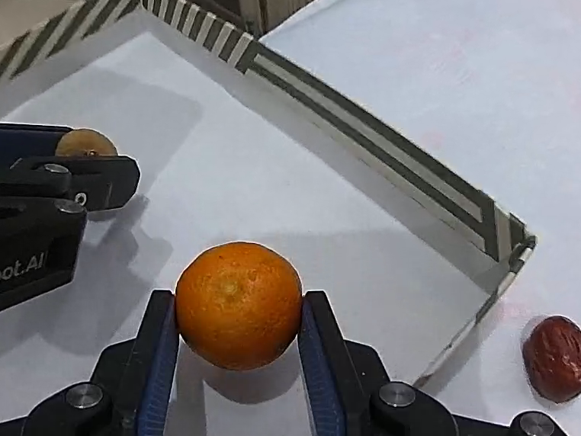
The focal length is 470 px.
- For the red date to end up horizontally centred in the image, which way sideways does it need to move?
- left
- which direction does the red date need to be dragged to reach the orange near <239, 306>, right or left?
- left
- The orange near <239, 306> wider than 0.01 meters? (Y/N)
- Y
